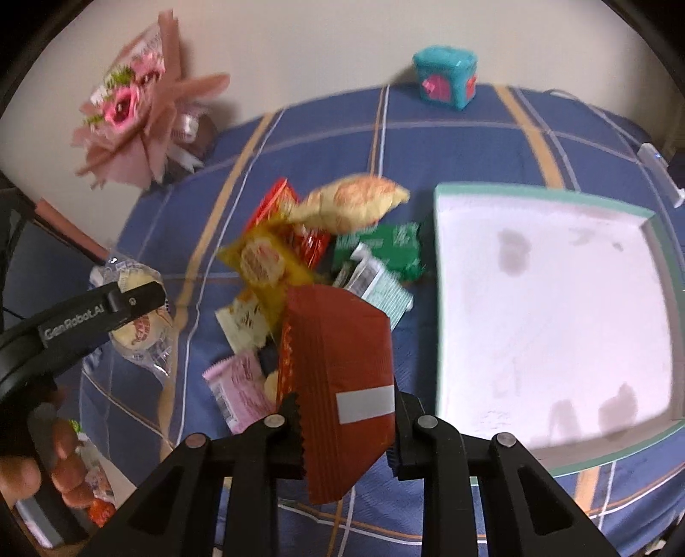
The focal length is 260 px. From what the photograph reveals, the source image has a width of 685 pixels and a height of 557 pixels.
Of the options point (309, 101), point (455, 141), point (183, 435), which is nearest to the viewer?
point (183, 435)

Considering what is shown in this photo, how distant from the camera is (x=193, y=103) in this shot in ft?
0.987

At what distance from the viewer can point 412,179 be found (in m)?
0.247

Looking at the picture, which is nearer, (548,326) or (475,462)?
(475,462)

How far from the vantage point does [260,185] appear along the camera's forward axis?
1.043ft

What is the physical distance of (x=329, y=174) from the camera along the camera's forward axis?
11.18 inches

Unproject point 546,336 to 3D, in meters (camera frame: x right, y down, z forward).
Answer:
(0.155, 0.027, 0.162)

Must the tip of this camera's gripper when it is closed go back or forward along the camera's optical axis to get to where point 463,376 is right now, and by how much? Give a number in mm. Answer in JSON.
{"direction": "forward", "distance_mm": 44}

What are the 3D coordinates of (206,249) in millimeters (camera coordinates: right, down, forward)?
(-184, -68, 305)

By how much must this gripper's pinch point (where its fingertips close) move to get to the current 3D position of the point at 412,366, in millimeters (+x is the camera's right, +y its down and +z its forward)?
(48, 11, 59)

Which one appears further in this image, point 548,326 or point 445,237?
point 445,237

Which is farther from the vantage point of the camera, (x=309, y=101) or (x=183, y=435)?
(x=309, y=101)

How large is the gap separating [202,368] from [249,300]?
3.75 inches

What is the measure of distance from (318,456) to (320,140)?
14.52 inches

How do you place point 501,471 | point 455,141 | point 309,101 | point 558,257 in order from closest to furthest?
point 501,471 < point 558,257 < point 455,141 < point 309,101

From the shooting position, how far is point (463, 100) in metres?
0.262

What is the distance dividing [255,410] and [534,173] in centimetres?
35.4

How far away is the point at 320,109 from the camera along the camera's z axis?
0.359 metres

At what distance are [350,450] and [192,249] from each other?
0.350m

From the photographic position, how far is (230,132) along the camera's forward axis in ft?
1.429

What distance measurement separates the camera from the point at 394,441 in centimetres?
7.4

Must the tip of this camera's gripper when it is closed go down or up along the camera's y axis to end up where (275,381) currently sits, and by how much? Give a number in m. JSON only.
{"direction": "down", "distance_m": 0.021}

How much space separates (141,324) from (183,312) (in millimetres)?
166

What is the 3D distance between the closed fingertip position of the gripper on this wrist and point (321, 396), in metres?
0.062

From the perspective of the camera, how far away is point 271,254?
187 millimetres

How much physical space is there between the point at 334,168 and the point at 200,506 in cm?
32.1

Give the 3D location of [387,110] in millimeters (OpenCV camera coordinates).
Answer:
(59, -277, 307)
